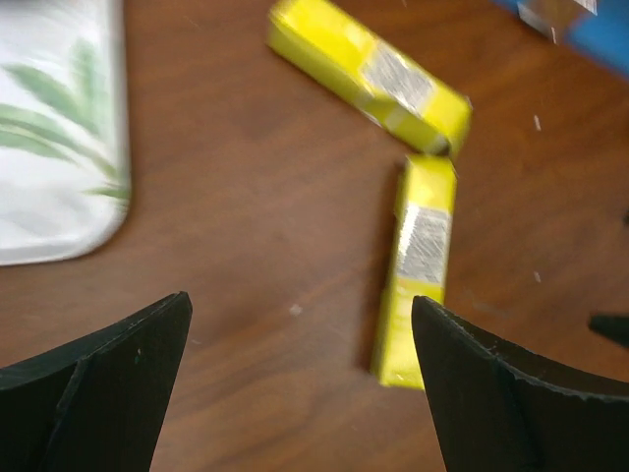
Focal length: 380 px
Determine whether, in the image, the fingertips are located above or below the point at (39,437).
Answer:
above
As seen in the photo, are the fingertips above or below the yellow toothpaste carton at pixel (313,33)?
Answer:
below
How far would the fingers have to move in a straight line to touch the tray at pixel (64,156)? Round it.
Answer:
21 centimeters
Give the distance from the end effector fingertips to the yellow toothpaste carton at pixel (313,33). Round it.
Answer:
21 centimeters
